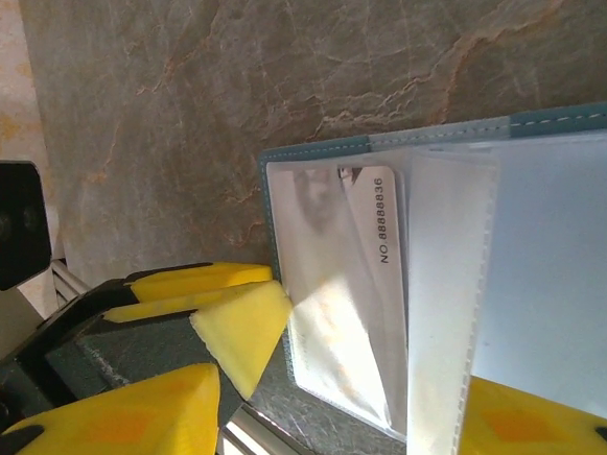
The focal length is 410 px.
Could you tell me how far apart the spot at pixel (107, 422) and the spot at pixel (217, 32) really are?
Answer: 16.6 centimeters or so.
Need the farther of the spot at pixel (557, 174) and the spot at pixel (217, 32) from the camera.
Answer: My answer is the spot at pixel (217, 32).
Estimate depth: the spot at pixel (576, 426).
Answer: 6.3 centimeters from the camera.
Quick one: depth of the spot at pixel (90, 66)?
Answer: About 31.5 centimeters.
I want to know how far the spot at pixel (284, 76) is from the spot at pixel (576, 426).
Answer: About 13.9 centimeters.
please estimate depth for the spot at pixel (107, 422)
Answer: Estimated at 7.1 centimeters.
